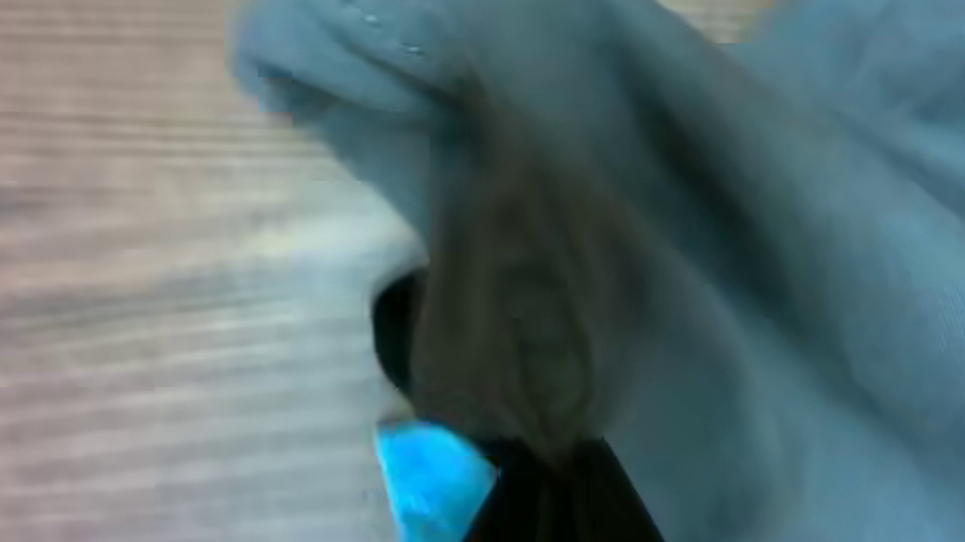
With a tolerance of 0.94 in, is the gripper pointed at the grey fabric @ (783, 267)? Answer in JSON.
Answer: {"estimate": false}
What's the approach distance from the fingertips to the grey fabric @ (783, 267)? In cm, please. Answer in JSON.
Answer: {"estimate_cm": 8.8}
